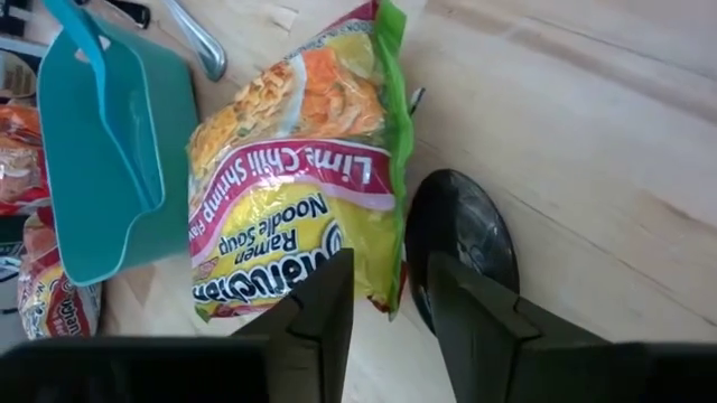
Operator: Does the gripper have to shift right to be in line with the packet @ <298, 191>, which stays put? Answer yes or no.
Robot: No
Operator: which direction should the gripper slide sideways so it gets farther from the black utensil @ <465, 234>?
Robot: Left
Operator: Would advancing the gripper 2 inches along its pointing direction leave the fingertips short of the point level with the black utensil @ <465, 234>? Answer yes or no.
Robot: No
